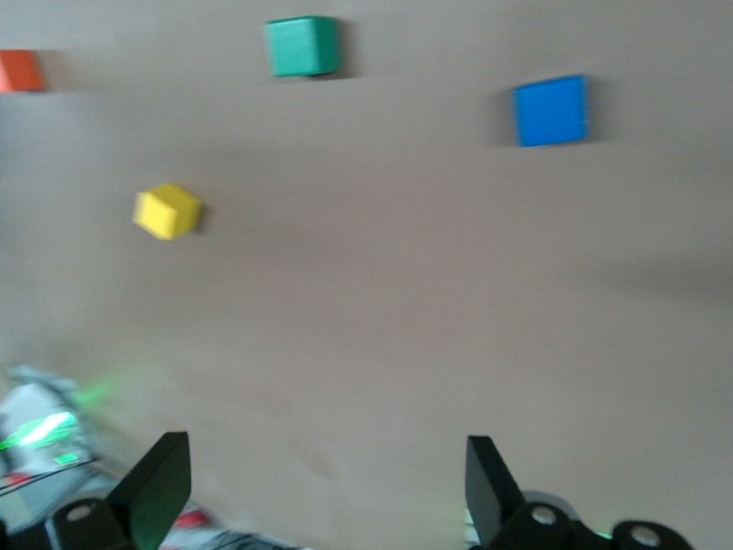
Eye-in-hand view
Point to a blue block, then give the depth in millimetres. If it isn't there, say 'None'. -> (x=550, y=111), 383 mm
